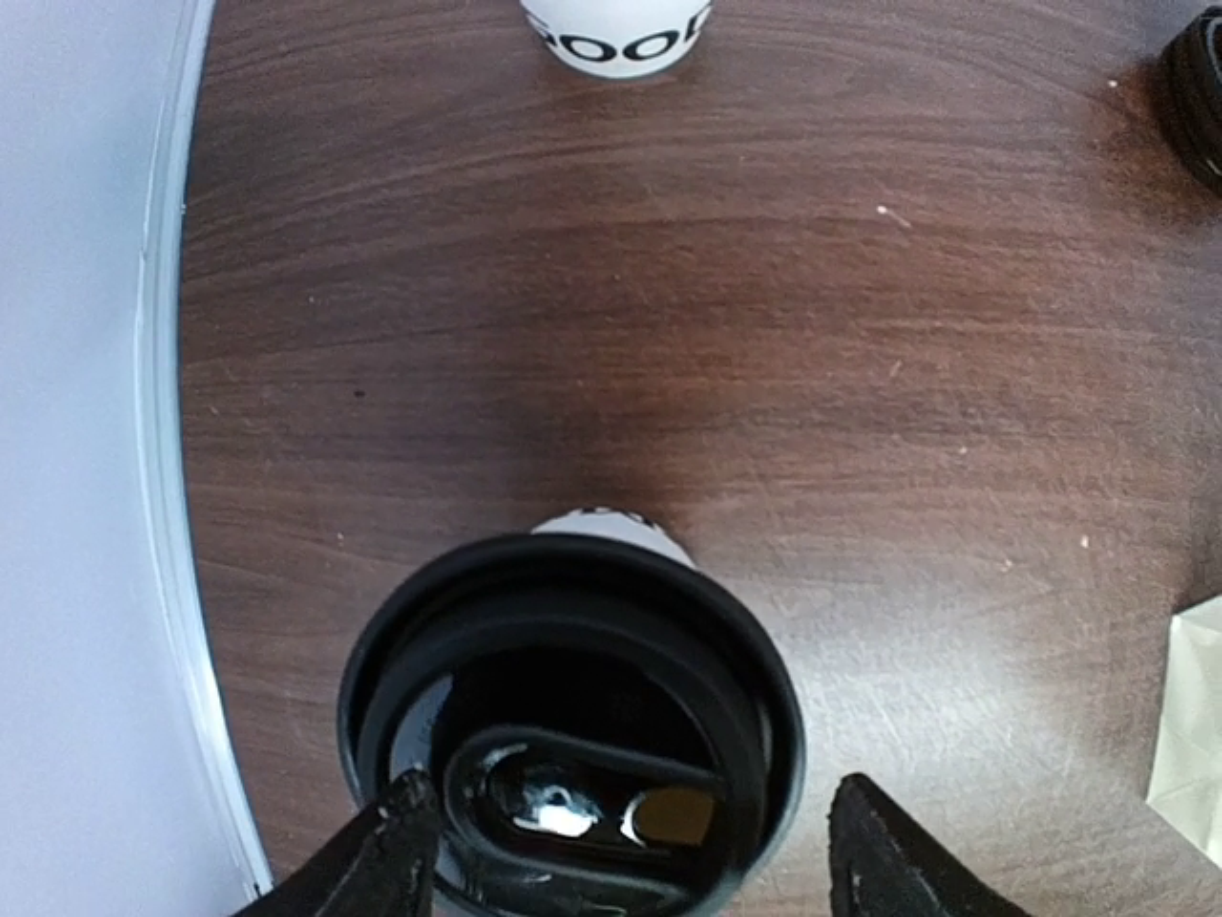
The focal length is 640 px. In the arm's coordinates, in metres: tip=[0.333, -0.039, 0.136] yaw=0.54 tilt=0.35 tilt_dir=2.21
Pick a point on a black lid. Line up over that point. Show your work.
Black lid: pixel (596, 707)
Where the gripper would land: (635, 797)
Error right in the picture ≈ -0.006 m
Error up in the picture ≈ 0.017 m
Picture right, in the arm's axes = (cos(yaw), sin(yaw)) = (cos(0.54), sin(0.54)) = (0.858, 0.514)
Picture up, in the arm's axes = (-sin(yaw), cos(yaw)) = (-0.514, 0.858)
Move = error right × picture right + error up × picture up = -0.006 × (0.858, 0.514) + 0.017 × (-0.514, 0.858) = (-0.014, 0.012) m
Goal = tip + move = (0.333, -0.039) + (-0.014, 0.012) = (0.319, -0.027) m
Distance to move = √((-0.014)² + 0.012²) = 0.018 m
Lined up before the move (within 0.02 m)? 0.018 < 0.02, so yes
